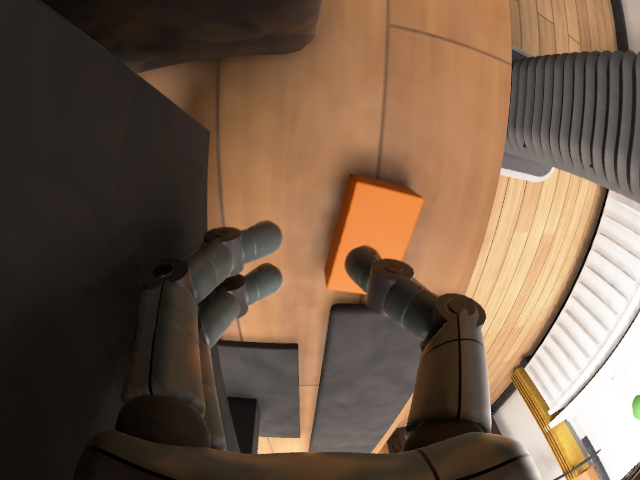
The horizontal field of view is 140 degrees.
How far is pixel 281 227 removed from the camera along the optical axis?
0.24 m

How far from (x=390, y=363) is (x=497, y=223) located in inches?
44.57

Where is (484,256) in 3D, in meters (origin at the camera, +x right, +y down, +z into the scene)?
(0.850, 0.085, 1.168)

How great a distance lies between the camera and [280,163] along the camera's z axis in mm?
214

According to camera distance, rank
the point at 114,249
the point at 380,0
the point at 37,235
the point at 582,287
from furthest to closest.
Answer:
the point at 582,287, the point at 380,0, the point at 114,249, the point at 37,235

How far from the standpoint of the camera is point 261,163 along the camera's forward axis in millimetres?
213

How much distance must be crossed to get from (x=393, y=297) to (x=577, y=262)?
2.25 m

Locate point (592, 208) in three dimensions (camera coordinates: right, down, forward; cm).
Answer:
(188.1, -21.7, 109.3)

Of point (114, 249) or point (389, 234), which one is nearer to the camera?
point (114, 249)

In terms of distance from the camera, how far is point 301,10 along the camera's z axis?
0.09m

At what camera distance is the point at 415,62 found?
0.18 metres

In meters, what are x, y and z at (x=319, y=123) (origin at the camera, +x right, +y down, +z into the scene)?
(0.000, -0.096, 0.202)

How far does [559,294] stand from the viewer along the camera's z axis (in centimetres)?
139.8

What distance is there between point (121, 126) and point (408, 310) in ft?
0.39

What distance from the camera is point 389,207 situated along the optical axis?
201 millimetres

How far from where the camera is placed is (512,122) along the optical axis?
1.746 ft

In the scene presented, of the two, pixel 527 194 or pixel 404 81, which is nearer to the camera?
pixel 404 81

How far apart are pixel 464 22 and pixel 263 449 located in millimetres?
827

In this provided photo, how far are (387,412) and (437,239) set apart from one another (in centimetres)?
32.9

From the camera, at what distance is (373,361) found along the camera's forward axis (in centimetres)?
30.7

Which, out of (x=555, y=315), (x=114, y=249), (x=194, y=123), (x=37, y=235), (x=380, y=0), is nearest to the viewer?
(x=37, y=235)

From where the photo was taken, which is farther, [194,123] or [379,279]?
[194,123]
